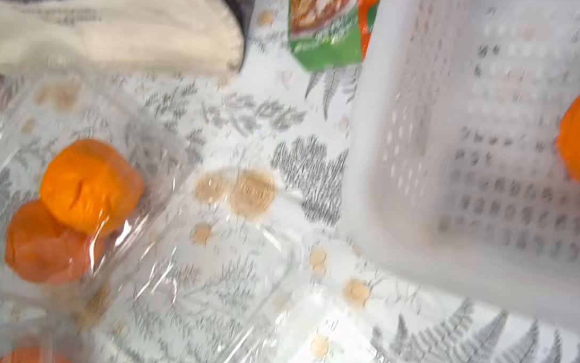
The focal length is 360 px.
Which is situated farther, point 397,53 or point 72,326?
point 72,326

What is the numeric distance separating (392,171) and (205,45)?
0.246 metres

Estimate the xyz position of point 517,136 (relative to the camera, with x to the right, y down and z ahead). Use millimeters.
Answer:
(159, -28, 249)

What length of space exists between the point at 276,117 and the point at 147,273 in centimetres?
17.0

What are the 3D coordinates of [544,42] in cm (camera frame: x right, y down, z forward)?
(18.5, -9.2, 26.4)

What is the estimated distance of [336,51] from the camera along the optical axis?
0.320 meters

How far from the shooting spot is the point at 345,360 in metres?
0.236

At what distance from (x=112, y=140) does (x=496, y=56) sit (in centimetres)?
35.1

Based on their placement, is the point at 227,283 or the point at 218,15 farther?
the point at 218,15

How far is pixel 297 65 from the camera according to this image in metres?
0.332

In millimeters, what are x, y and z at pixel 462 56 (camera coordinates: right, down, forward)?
(128, -84, 271)

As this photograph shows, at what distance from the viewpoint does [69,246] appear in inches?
11.16

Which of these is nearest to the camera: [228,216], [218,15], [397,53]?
[397,53]

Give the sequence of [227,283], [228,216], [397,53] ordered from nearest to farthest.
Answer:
1. [397,53]
2. [227,283]
3. [228,216]

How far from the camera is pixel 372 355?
9.13 inches

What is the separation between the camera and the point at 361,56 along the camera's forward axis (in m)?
0.312

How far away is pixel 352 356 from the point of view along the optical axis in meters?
0.236

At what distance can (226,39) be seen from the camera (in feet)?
1.150

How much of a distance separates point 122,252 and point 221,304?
0.112 meters

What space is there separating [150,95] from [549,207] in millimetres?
356

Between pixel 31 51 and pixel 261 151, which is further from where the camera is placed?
pixel 31 51

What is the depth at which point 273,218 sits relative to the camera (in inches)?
11.39

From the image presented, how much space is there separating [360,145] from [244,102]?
0.188m
